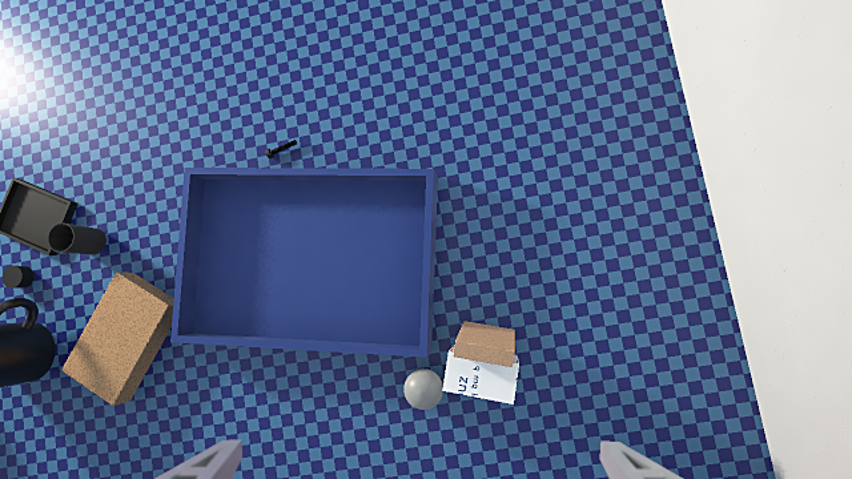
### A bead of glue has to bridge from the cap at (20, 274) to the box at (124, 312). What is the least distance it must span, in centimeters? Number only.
11.0

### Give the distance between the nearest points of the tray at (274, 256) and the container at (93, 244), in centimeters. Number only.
11.6

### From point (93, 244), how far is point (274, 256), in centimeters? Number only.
21.5

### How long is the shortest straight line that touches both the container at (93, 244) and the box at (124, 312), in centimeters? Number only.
4.9

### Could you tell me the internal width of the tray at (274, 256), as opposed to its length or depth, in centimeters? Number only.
17.4

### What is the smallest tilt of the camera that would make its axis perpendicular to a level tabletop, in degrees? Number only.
10

